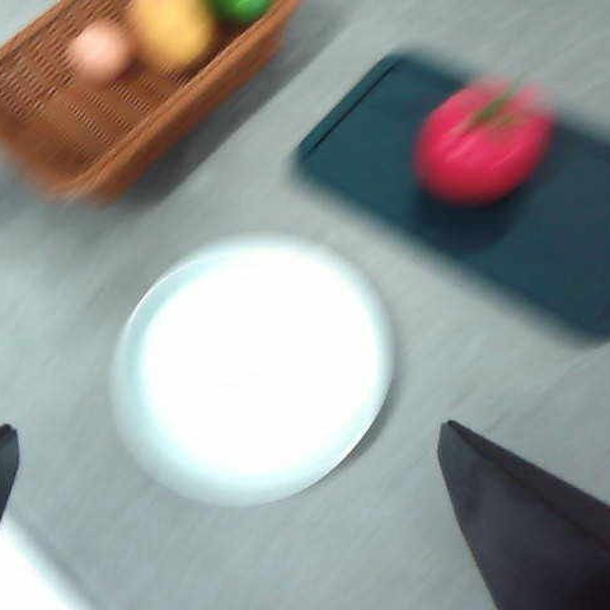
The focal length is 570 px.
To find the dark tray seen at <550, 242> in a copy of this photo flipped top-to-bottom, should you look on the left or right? right
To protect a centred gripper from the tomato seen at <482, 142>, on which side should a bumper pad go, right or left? right
